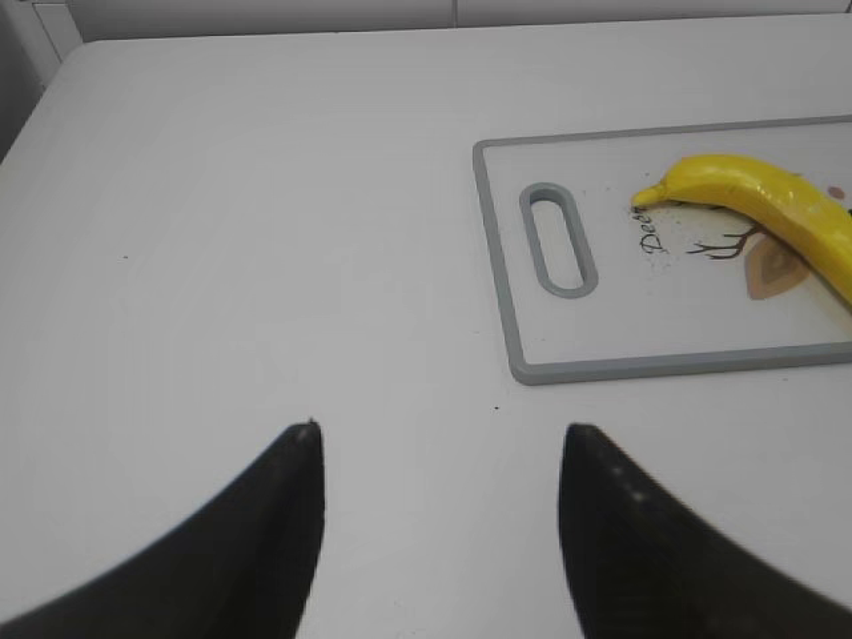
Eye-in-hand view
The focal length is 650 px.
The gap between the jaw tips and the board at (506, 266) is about 33 centimeters.
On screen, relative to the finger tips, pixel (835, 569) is lower.
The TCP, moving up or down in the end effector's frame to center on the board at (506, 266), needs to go 6 centimeters down.
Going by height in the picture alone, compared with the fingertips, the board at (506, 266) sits higher.
